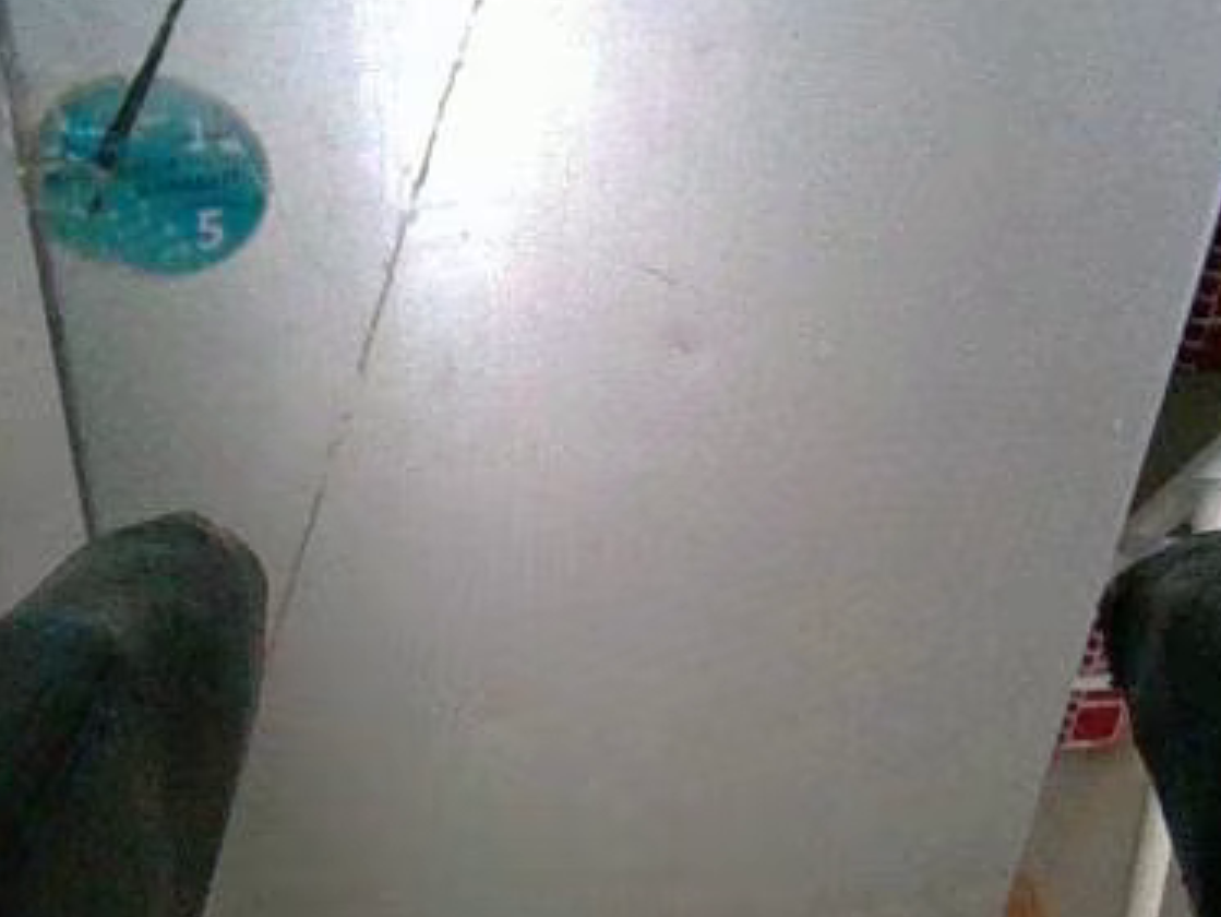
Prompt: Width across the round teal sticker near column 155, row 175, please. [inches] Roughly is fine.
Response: Probably around 3 in.

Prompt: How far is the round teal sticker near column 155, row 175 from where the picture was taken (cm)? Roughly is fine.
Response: 46 cm.

